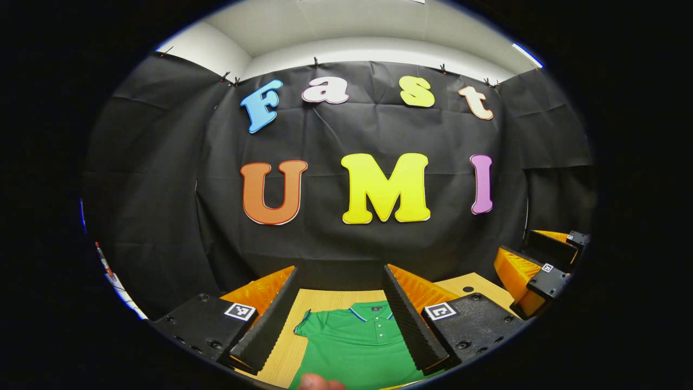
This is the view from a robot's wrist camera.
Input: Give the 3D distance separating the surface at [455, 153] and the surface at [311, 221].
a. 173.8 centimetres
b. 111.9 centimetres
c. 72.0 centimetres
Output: c.
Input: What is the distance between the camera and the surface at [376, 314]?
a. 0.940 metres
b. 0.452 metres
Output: b.
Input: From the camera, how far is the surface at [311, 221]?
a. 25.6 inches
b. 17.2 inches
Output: a.
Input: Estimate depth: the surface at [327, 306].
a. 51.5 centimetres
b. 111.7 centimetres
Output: a.
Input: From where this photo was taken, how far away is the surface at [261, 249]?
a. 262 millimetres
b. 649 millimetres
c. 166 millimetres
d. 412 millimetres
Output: b.
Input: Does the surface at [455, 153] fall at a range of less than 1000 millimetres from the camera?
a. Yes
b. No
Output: a.
